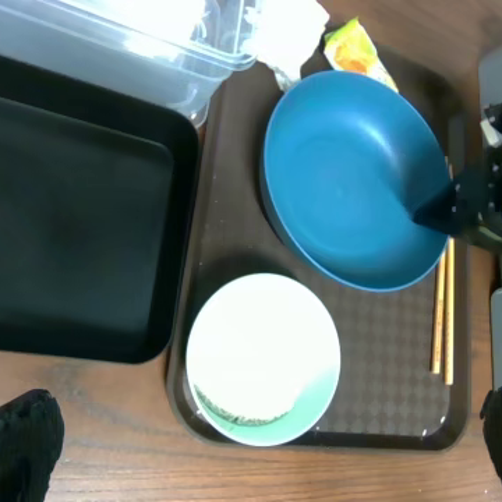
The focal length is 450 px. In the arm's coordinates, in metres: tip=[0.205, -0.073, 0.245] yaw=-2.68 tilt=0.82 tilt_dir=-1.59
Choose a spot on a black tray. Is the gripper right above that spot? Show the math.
Black tray: pixel (10, 176)
Spot straight below the gripper: (105, 376)
Error right in the picture ≈ -0.076 m
Error up in the picture ≈ 0.134 m
Picture right, in the arm's axes = (cos(yaw), sin(yaw)) = (cos(-2.68), sin(-2.68)) = (-0.895, -0.445)
Picture up, in the arm's axes = (-sin(yaw), cos(yaw)) = (0.445, -0.895)
Move = error right × picture right + error up × picture up = -0.076 × (-0.895, -0.445) + 0.134 × (0.445, -0.895) = (0.128, -0.086) m
Goal = tip + move = (0.205, -0.073) + (0.128, -0.086) = (0.333, -0.159) m
Distance to move = √(0.128² + (-0.086)²) = 0.154 m
Lined up (within 0.02 m)? 0.154 ≥ 0.02, so no
